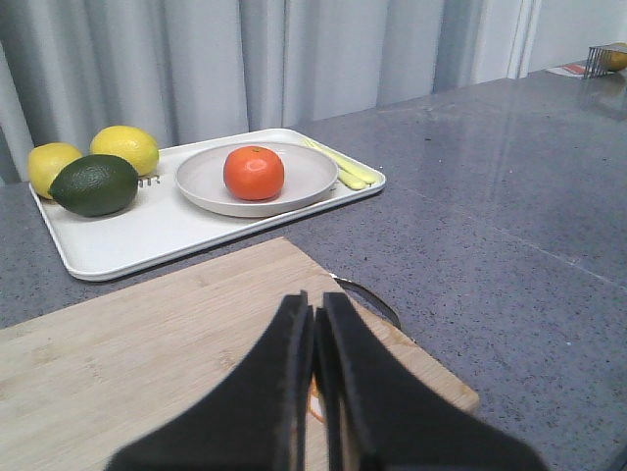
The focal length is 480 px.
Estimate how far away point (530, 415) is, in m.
0.313
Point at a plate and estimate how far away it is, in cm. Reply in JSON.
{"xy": [310, 171], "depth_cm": 64.9}
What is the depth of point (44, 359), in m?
0.331
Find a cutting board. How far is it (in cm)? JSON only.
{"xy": [96, 372], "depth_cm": 32.2}
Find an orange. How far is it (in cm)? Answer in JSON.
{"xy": [253, 167], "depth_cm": 53.2}
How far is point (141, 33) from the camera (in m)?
0.645
